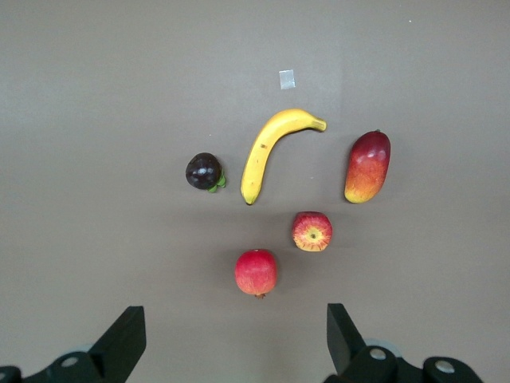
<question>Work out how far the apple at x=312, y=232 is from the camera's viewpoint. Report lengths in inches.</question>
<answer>Around 19.8 inches.</answer>
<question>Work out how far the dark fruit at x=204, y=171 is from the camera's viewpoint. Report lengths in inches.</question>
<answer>Around 19.8 inches.</answer>
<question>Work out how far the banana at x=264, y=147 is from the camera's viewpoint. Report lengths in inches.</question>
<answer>Around 20.0 inches.</answer>
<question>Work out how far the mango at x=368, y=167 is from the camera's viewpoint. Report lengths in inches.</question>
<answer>Around 18.9 inches.</answer>
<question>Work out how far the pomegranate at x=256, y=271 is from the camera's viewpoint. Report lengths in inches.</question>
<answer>Around 20.6 inches.</answer>
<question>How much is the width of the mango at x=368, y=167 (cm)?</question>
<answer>Around 6.2 centimetres.</answer>
